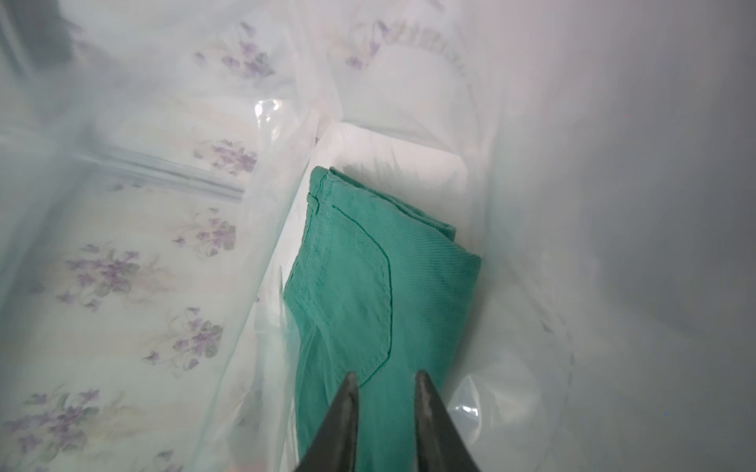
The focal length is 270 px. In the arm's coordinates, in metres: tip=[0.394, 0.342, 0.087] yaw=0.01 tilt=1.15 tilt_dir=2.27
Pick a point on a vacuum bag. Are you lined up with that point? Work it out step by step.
Vacuum bag: at (512, 347)
Going straight down, the gripper lands at: (506, 368)
Error right in the picture ~ 0.005 m
Error up in the picture ~ 0.010 m
Picture right, in the arm's axes = (cos(yaw), sin(yaw)) = (cos(0.01), sin(0.01)) = (1.000, 0.010)
Picture up, in the arm's axes = (-sin(yaw), cos(yaw)) = (-0.010, 1.000)
Move = error right * picture right + error up * picture up = 0.005 * (1.000, 0.010) + 0.010 * (-0.010, 1.000) = (0.005, 0.010) m
Target = tip + move = (0.394, 0.342) + (0.005, 0.010) = (0.399, 0.352) m
Distance to move = sqrt(0.005**2 + 0.010**2) = 0.011 m
Lined up (within 0.02 m)? 0.011 < 0.02, so yes
